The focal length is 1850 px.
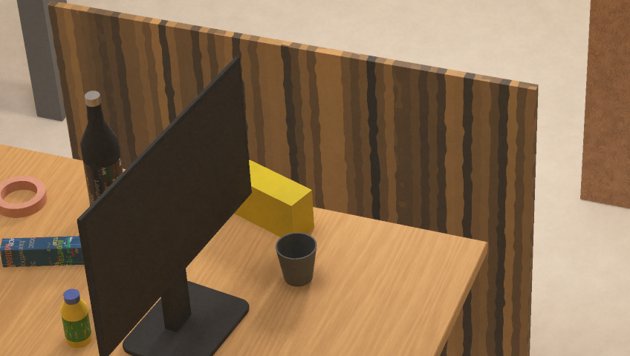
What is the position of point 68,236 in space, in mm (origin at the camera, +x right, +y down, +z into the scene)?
(-489, 117, 3671)

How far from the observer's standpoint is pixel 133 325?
3.308 metres

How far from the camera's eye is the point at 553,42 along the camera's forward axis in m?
5.494

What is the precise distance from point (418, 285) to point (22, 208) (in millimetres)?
838

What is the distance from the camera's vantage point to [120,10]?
226.36 inches

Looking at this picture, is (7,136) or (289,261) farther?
(7,136)

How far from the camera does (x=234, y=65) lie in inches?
133.46

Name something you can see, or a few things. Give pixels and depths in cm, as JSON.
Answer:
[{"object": "cup", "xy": [296, 257], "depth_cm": 361.7}, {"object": "monitor", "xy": [169, 231], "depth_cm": 333.6}]

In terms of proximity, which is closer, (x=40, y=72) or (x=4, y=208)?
(x=4, y=208)

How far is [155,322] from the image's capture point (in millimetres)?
3512

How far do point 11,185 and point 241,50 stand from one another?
0.576 m

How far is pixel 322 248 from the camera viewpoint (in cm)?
367.4

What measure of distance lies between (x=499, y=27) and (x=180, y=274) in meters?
2.365

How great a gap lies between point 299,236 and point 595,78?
1343 millimetres

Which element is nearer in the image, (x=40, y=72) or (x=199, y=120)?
(x=199, y=120)

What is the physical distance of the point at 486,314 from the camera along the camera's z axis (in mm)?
4218

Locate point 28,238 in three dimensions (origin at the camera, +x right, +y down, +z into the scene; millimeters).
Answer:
(-569, 120, 3674)

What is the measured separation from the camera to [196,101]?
3.297 m
